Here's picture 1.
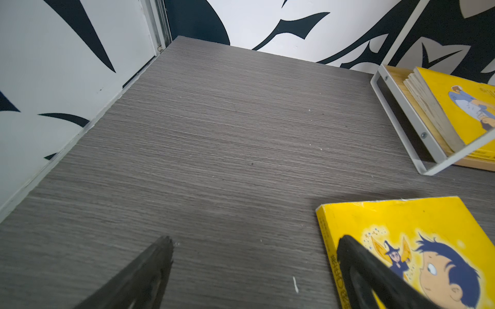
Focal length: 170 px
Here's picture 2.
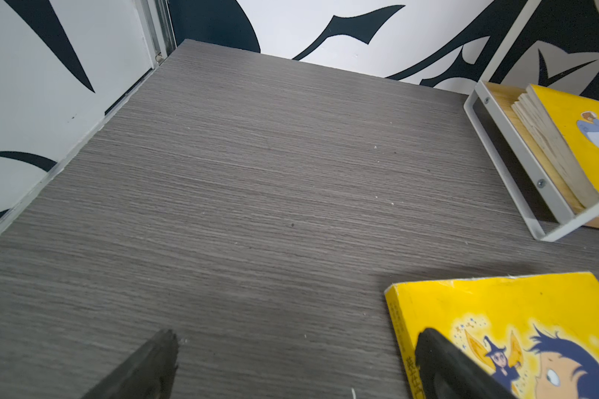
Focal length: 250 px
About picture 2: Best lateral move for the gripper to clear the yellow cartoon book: left.
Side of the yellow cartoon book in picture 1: right.
